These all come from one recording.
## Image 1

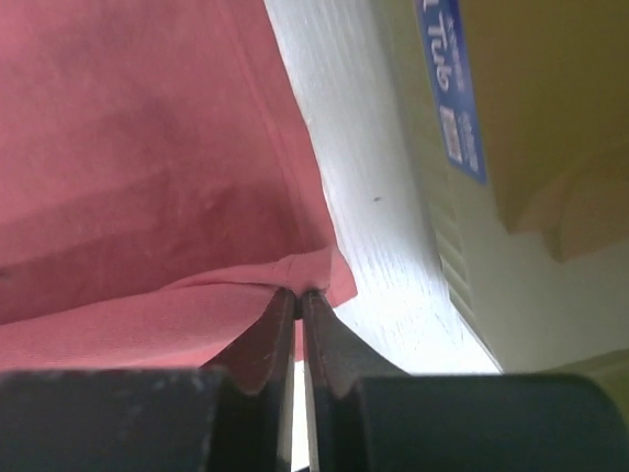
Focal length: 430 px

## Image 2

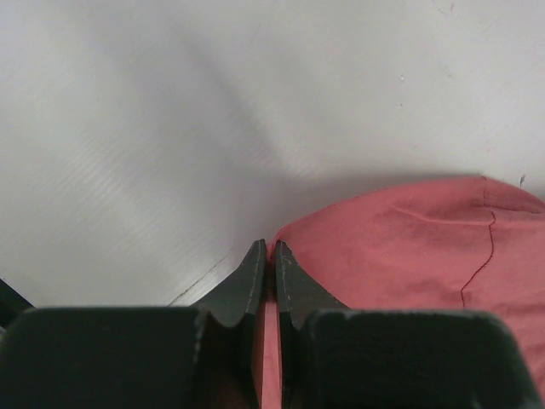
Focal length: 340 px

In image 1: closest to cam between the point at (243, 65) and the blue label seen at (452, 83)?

the blue label seen at (452, 83)

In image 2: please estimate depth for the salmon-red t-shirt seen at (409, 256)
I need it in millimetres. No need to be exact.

187 millimeters

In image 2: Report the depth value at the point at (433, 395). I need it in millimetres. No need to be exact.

28 millimeters

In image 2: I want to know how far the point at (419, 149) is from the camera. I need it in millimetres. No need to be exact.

194 millimeters

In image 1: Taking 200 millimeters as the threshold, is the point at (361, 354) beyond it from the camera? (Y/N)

N

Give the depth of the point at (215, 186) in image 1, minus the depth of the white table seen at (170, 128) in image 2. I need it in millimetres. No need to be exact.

27 millimeters

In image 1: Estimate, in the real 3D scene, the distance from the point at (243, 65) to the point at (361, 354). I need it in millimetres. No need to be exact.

147 millimeters

